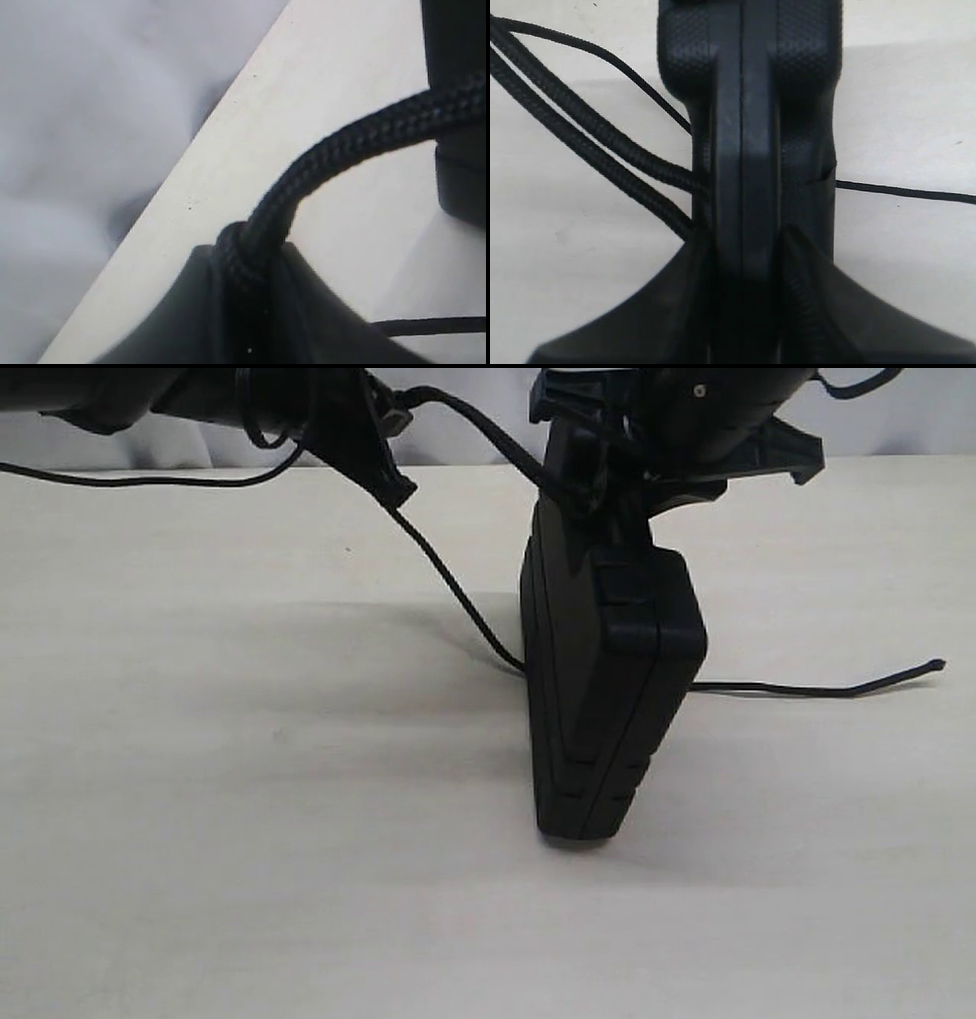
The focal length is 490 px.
the depth at the pale grey backdrop at (57, 107)? The pale grey backdrop at (57, 107) sits about 0.368 m away.
closer to camera: pixel (445, 318) or pixel (366, 195)? Should be pixel (445, 318).
distance camera pixel (401, 269) Pixel (401, 269) sits about 0.319 m away.
How far off is pixel (41, 258) from whoever took this picture? It's roughly 0.390 m from the lens.
